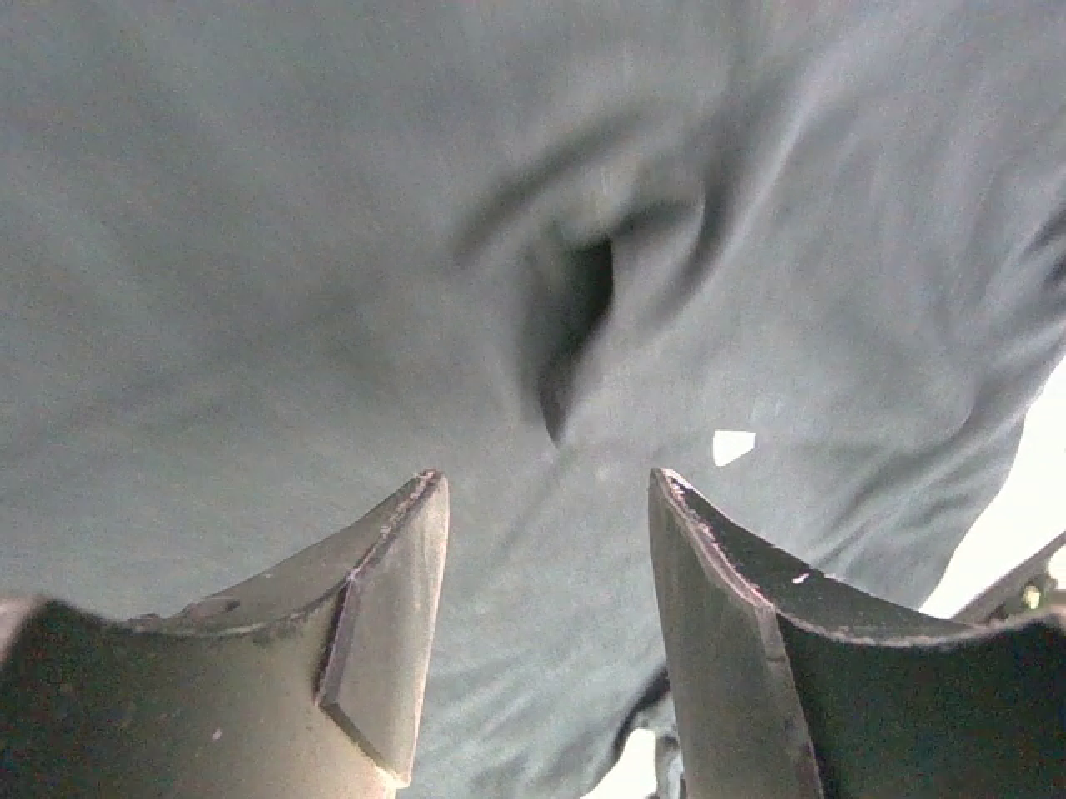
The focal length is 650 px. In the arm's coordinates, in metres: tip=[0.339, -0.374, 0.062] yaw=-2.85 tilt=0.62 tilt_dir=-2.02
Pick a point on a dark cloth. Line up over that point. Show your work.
Dark cloth: at (330, 248)
Going straight down, the gripper lands at: (483, 414)
Gap right in the image ≈ -0.035 m
Gap up in the image ≈ 0.050 m
Image right, in the arm's axes = (cos(yaw), sin(yaw)) = (cos(-2.85), sin(-2.85)) = (-0.958, -0.287)
Image up, in the arm's axes = (-sin(yaw), cos(yaw)) = (0.287, -0.958)
Move = gap right · image right + gap up · image up = -0.035 · (-0.958, -0.287) + 0.050 · (0.287, -0.958) = (0.048, -0.038) m
Target = tip + move = (0.339, -0.374) + (0.048, -0.038) = (0.387, -0.412) m
Length of the move = √(0.048² + (-0.038)²) = 0.061 m
Lined up before the move (within 0.02 m)? 0.061 ≥ 0.02, so no
